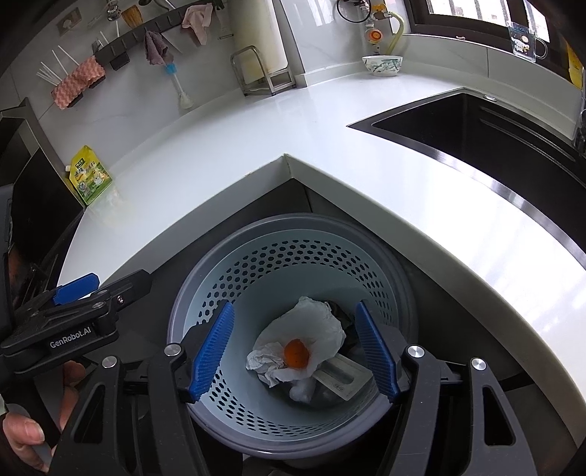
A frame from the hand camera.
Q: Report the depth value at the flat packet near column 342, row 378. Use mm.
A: 262
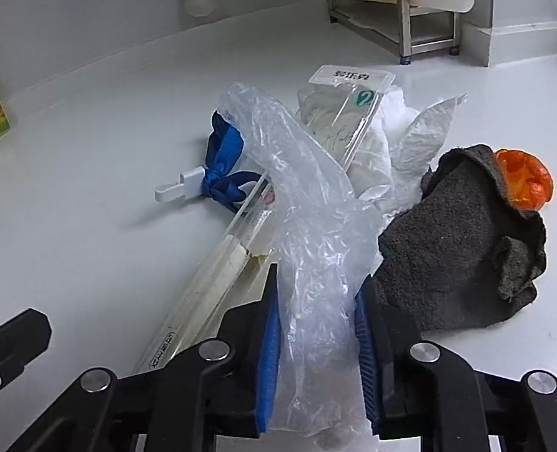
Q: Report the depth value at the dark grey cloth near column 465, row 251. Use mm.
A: 158
